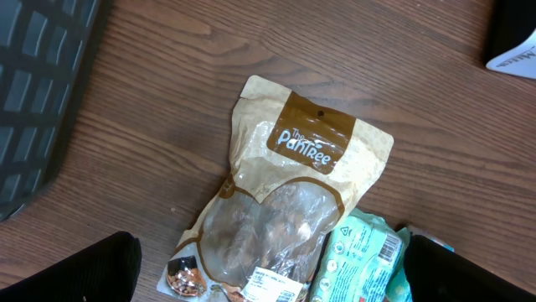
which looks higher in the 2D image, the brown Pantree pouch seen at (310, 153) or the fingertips the brown Pantree pouch seen at (310, 153)
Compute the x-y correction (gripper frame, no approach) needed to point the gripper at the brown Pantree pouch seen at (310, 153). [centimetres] 3.9 centimetres right, then 4.0 centimetres down
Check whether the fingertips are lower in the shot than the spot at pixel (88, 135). yes
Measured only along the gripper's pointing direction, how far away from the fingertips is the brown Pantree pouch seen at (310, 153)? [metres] about 0.155 metres
